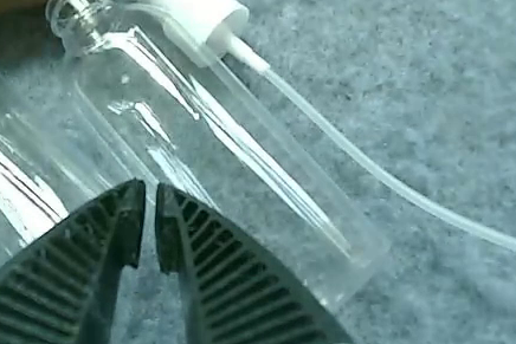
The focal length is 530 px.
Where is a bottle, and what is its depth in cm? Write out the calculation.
Position in the image: (182, 123)
Endpoints: (49, 1), (360, 284)
Apparent size = √((360 − 49)² + (284 − 1)²) = 420 px
Physical size ≈ 12.7 cm
Distance = focal length × physical size ÷ apparent size = 530 × 12.7 ÷ 420 = 16.0 cm
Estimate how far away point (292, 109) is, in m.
0.166
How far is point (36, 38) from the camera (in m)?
0.181
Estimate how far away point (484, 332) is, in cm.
14.0
